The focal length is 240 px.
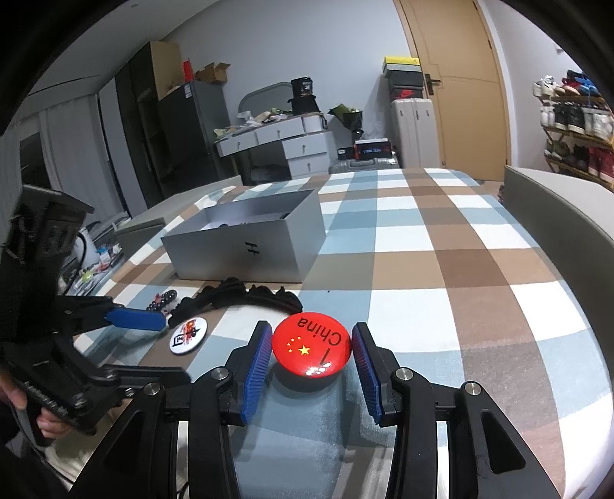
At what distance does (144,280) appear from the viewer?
1.025 ft

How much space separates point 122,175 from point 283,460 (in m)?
3.48

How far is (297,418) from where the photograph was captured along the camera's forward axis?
0.11 metres

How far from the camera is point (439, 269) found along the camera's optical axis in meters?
0.20

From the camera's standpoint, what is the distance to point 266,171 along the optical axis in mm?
2028

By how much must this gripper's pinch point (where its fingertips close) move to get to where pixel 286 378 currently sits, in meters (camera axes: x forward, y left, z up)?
(0.008, 0.018, -0.034)

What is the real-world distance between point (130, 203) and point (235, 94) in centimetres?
197.0

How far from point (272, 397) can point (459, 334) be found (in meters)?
0.13

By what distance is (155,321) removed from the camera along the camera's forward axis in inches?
7.04

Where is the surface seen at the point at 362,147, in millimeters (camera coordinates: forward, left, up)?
(1348, -310, 760)

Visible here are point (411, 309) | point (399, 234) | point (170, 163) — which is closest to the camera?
point (411, 309)

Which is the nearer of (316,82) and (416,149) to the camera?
(416,149)

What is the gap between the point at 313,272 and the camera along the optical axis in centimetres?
23.5

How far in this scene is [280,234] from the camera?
199mm

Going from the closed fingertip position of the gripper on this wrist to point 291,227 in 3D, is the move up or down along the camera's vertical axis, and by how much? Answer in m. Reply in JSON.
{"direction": "up", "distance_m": 0.070}

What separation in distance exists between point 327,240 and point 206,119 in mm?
2156

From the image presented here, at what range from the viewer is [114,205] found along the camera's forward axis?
2.34m

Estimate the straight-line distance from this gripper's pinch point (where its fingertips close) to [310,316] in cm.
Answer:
1.0

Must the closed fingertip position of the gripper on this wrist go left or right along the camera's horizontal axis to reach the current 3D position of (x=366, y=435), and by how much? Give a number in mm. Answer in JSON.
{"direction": "right", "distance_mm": 26}

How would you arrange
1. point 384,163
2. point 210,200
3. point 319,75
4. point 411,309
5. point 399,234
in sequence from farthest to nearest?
point 319,75 → point 384,163 → point 210,200 → point 399,234 → point 411,309

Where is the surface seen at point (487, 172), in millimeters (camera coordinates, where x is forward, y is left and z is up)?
(1687, -1681, 904)

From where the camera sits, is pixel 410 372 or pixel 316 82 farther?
pixel 316 82

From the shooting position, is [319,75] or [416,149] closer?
[416,149]

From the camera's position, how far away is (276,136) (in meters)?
1.62

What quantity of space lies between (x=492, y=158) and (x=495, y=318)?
2.40 meters

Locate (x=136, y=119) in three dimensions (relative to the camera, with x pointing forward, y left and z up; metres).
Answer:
(1.737, 2.022, 1.693)

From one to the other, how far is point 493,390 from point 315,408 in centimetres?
10.5
